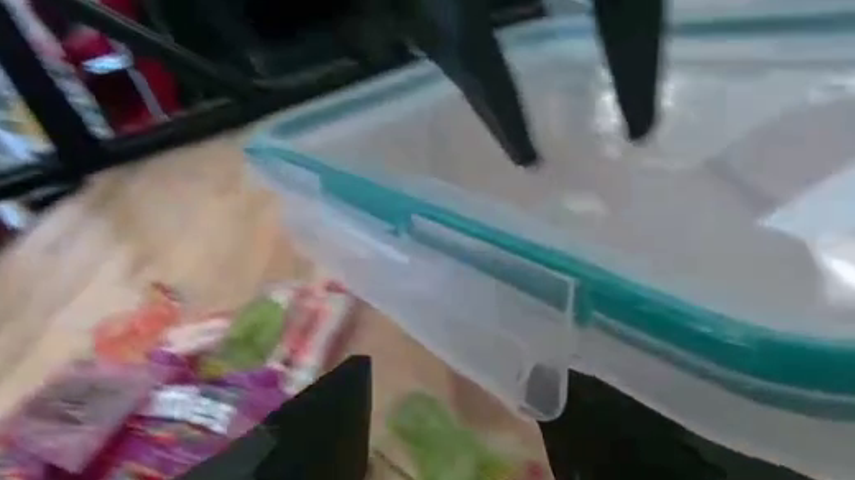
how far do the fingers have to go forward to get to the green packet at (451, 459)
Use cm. 4.8 centimetres.
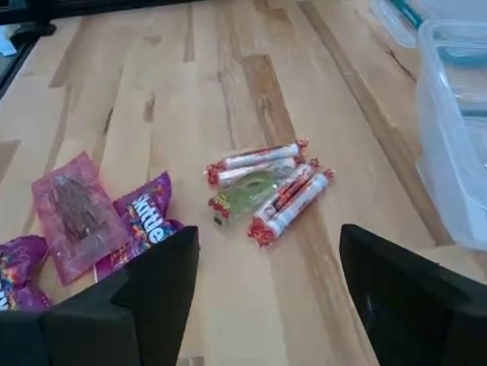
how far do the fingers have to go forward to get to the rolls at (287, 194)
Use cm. 13.2 centimetres.
